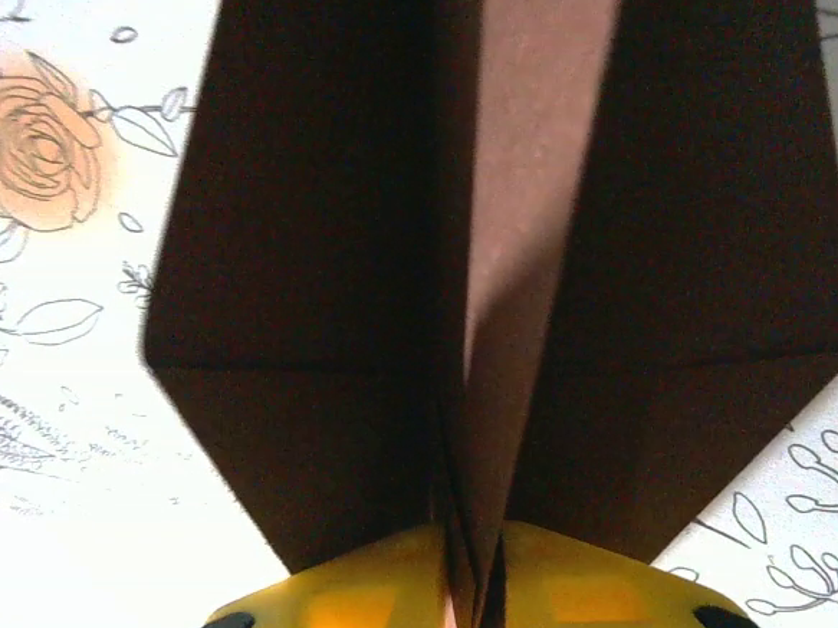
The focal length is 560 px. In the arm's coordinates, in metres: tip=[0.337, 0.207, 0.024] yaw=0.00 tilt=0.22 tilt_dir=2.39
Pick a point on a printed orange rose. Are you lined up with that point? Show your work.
Printed orange rose: pixel (49, 163)
Where the gripper would land: (471, 549)
Offset right in the picture ≈ -0.075 m
Offset up in the picture ≈ 0.063 m
Picture right, in the arm's axes = (cos(yaw), sin(yaw)) = (cos(0.00), sin(0.00)) = (1.000, 0.000)
Picture up, in the arm's axes = (-sin(yaw), cos(yaw)) = (0.000, 1.000)
Move = offset right × picture right + offset up × picture up = -0.075 × (1.000, 0.000) + 0.063 × (0.000, 1.000) = (-0.075, 0.063) m
Target = tip + move = (0.337, 0.207) + (-0.075, 0.063) = (0.262, 0.270) m
Distance to move = √((-0.075)² + 0.063²) = 0.098 m
Lined up (within 0.02 m)? 0.098 ≥ 0.02, so no
